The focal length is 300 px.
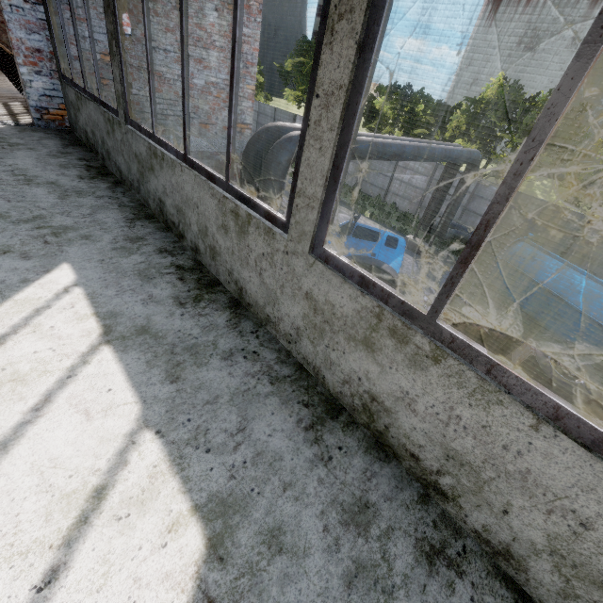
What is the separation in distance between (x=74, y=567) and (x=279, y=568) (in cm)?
78

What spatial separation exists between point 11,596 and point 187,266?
2.28 meters

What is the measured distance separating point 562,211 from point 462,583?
66.6 ft

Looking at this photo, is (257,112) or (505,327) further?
(257,112)

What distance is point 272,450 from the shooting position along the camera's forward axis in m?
1.63

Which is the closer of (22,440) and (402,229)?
(22,440)

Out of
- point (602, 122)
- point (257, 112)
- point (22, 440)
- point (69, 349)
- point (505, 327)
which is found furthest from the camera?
point (602, 122)

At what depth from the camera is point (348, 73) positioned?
1.30m

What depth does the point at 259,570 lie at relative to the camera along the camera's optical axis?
123cm

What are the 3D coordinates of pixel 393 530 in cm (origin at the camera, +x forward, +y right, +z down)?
(144, 44, 110)

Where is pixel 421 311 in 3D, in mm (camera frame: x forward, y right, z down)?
(1390, 554, 46)

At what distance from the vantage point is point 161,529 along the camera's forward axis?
1272mm

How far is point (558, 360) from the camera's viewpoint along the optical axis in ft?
21.2

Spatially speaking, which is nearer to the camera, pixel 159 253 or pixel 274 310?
pixel 274 310

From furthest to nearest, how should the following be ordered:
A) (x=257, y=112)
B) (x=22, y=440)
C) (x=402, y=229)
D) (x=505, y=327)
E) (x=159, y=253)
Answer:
(x=257, y=112) → (x=402, y=229) → (x=505, y=327) → (x=159, y=253) → (x=22, y=440)

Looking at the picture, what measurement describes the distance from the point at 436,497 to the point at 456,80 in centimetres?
10356

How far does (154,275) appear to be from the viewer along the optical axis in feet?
8.70

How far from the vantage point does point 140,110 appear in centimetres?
630

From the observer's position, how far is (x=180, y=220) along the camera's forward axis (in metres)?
3.07

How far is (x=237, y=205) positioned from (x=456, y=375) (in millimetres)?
1783

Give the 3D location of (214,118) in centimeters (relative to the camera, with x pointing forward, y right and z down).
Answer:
(733, -212, -446)

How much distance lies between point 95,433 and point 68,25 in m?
6.93

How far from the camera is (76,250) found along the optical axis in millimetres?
2727
